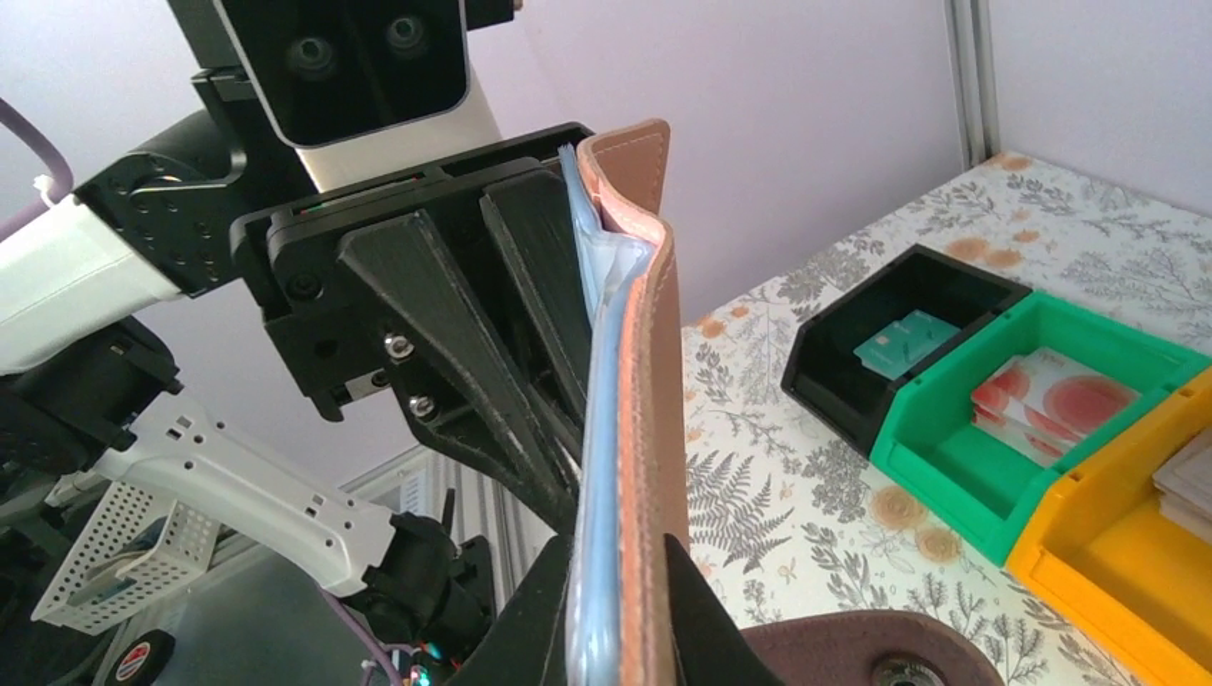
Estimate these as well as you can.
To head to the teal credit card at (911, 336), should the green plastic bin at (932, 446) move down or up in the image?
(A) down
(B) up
B
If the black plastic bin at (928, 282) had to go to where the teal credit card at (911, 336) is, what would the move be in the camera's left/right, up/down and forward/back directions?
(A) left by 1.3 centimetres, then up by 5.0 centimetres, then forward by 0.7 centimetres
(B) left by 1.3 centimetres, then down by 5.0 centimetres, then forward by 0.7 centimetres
B
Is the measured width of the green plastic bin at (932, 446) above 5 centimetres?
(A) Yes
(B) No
A
